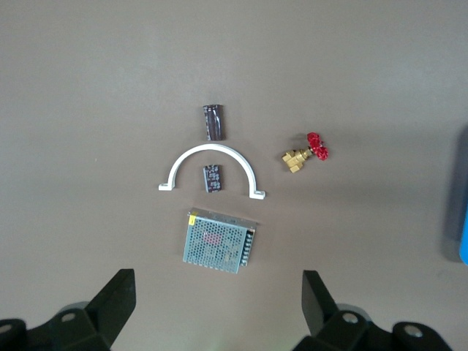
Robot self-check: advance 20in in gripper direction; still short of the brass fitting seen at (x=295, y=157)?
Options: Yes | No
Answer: No
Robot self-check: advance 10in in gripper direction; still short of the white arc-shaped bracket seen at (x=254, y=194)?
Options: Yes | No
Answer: Yes
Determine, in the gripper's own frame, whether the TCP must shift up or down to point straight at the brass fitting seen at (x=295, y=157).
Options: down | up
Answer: up
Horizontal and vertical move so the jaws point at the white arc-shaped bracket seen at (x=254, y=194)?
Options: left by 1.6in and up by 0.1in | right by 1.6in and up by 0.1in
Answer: right by 1.6in and up by 0.1in
